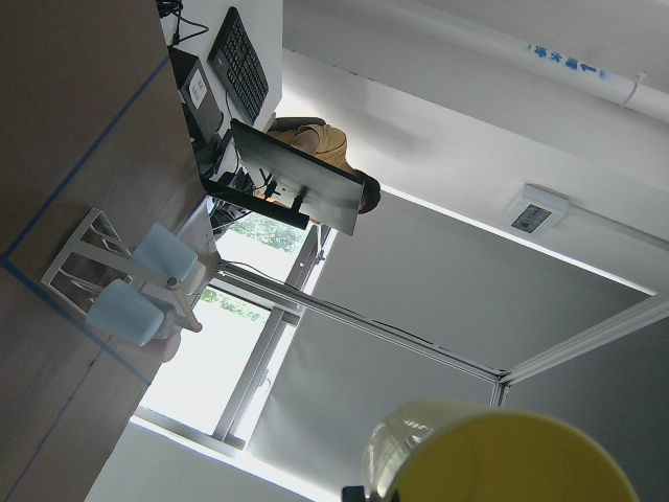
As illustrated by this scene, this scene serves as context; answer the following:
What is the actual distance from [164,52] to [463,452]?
0.746 m

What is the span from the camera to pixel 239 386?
8.607ft

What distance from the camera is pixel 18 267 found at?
2.043 ft

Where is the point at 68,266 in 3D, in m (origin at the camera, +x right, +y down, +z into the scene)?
(-0.397, 0.018, 0.723)

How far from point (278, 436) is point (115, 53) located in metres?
2.118

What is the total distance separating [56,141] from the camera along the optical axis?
0.604 meters

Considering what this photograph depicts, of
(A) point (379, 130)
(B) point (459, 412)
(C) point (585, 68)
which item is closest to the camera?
(B) point (459, 412)

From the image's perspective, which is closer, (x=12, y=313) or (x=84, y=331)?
(x=12, y=313)

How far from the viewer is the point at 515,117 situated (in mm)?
2262

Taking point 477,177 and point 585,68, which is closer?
point 585,68

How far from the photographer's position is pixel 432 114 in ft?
7.670

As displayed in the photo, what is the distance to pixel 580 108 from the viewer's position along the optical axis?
229.0cm

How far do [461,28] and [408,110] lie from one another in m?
0.434

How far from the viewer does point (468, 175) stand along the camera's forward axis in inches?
103.92

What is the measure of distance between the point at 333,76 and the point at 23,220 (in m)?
1.998

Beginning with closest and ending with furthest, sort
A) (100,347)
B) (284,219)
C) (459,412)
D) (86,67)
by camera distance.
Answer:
(459,412)
(86,67)
(100,347)
(284,219)

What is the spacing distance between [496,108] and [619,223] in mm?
920

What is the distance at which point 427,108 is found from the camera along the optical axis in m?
2.318

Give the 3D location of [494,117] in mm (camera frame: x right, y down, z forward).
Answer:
(743, -632, 2258)

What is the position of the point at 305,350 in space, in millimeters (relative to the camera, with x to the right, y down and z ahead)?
(-155, 513, 2570)

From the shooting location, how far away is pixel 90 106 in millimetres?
639

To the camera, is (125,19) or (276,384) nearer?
(125,19)

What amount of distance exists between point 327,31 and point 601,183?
150.3cm
